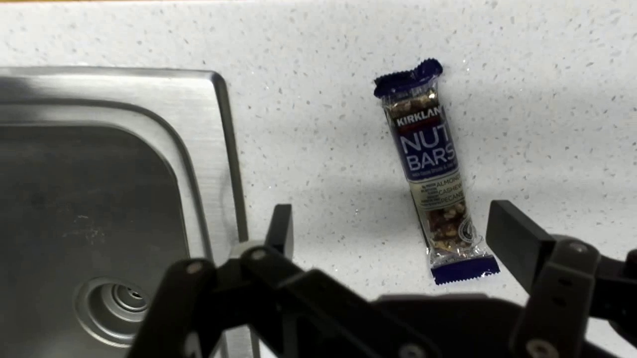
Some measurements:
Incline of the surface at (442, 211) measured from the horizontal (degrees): 9°
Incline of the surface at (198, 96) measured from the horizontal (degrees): 2°
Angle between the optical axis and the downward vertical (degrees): 23°
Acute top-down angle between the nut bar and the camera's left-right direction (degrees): 69°
